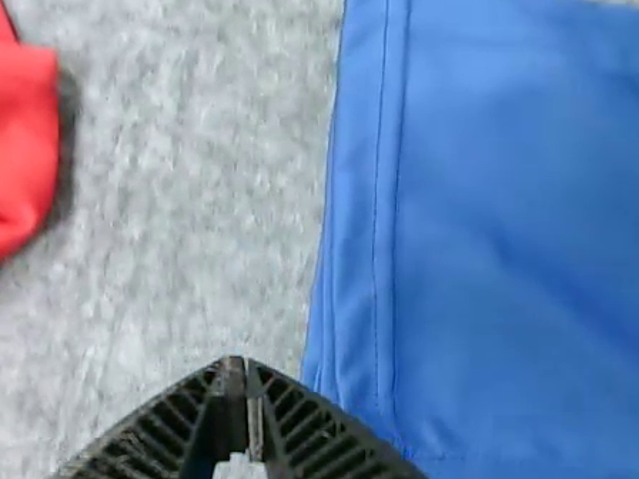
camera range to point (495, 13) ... 0.199 m.
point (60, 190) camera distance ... 0.193 m.
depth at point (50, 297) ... 0.193 m.
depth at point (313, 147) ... 0.196 m.
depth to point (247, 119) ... 0.196 m.
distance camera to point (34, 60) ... 0.174 m.
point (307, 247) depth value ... 0.195 m.
